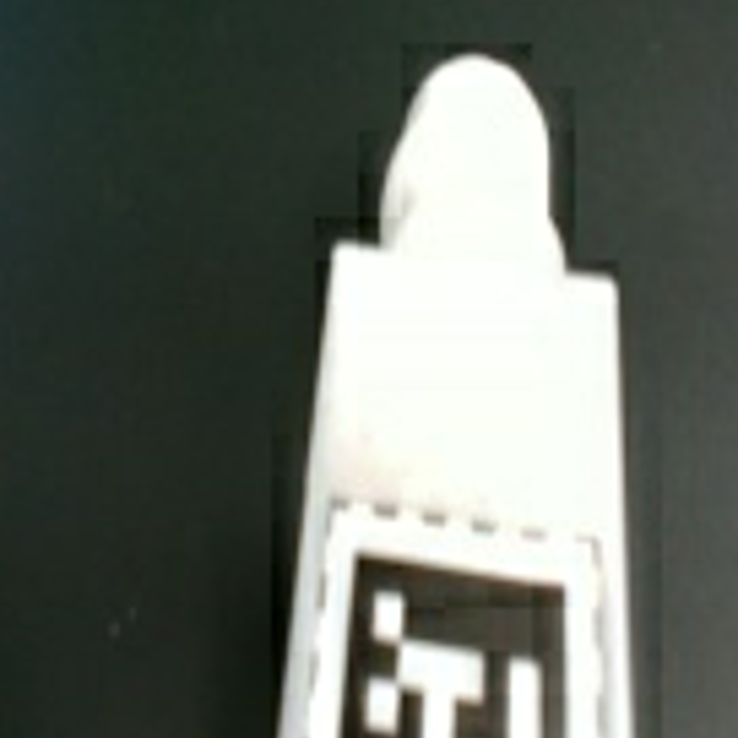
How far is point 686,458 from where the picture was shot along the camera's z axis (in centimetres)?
11.8

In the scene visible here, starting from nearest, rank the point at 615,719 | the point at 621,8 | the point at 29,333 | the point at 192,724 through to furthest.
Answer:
1. the point at 615,719
2. the point at 192,724
3. the point at 29,333
4. the point at 621,8

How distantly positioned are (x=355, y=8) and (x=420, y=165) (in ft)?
0.171

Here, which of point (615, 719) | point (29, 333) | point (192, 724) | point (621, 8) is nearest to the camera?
point (615, 719)

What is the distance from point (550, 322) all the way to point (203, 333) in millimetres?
59

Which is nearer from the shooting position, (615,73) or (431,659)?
(431,659)

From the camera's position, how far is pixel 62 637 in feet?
0.363

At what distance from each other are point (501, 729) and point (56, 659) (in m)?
0.063

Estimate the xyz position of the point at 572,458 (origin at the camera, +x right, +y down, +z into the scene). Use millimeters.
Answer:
(20, 5, 82)

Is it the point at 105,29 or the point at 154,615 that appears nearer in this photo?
the point at 154,615

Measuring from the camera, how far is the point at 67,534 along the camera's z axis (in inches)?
4.57

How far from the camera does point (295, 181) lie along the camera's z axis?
13.9 cm

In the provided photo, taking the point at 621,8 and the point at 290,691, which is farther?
the point at 621,8

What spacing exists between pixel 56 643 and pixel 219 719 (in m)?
0.023

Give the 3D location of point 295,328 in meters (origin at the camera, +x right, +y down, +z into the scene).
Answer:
(-0.011, -0.003, 0.128)

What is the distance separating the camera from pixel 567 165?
0.139m

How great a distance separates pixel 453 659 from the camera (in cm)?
7.5

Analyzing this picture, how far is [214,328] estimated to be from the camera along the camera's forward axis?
0.128 metres

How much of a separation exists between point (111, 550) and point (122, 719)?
1.4 centimetres

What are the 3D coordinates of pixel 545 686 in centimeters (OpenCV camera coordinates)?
(1.5, 1.6, 7.4)

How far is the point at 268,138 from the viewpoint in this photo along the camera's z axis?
142 millimetres

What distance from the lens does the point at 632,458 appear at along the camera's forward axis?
0.119 metres

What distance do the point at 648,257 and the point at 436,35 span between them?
0.043 meters
